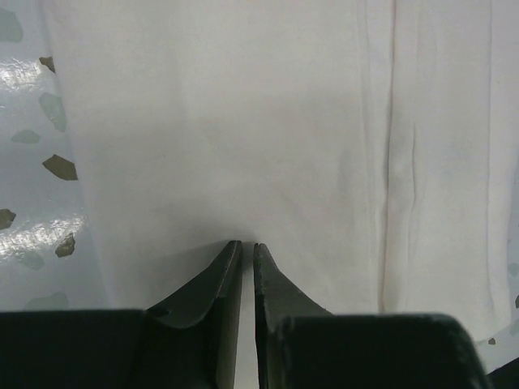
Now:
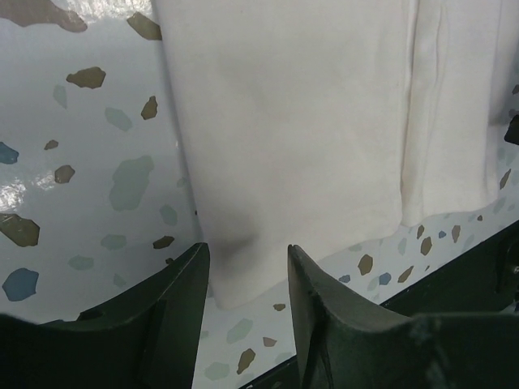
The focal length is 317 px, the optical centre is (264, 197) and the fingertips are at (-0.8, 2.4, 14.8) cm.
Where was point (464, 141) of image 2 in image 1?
[457, 261]
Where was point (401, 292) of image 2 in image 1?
out of view
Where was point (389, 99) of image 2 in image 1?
[357, 223]
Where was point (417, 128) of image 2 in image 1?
[395, 251]
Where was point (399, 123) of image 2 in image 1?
[372, 247]
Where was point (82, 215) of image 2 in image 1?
out of view
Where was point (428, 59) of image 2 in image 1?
[404, 178]
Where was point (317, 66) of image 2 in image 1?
[266, 196]
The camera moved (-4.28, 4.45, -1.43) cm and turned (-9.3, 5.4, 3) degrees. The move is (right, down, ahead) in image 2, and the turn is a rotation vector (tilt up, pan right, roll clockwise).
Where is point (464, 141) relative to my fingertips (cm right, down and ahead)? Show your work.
Match in image 1: (457, 261)
Lens distortion: small
Without the rotation = (457, 261) rotated by (9.3, -5.4, -3) degrees = (417, 198)
Shift in y = 198 - 141 = 57 px
Pixels from centre = 198 - 197 = 1 px
Depth = (focal length * move down - pixels from centre * move ahead) / shift = (317 * 4.45 - 1 * (-1.43)) / 57 = (1410.65 - (-1.43)) / 57 = 1412.08 / 57 = 24.8 cm
Right of the camera = (x - centre x) * depth / focal length = (464 - 264) * 24.8 / 317 = 15.6 cm
Down from the camera = (y - centre y) * depth / focal length = (141 - 197) * 24.8 / 317 = -4.4 cm
From the fingertips = (right, down, depth) - fingertips = (15.6, -4.4, 24.8) - (-0.8, 2.4, 14.8) = (16.4, -6.8, 10.0) cm
Would closing now pinch that exact spot? no
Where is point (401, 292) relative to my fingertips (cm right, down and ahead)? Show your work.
Match in image 1: out of view, so can't triangulate
Estimated depth ~ 27.6 cm
Right of the camera = (x - centre x) * depth / focal length = (401 - 264) * 27.6 / 317 = 11.9 cm
Down from the camera = (y - centre y) * depth / focal length = (292 - 197) * 27.6 / 317 = 8.3 cm
From the fingertips = (right, down, depth) - fingertips = (11.9, 8.3, 27.6) - (-0.8, 2.4, 14.8) = (12.7, 5.9, 12.8) cm
Would closing now pinch that exact spot? no
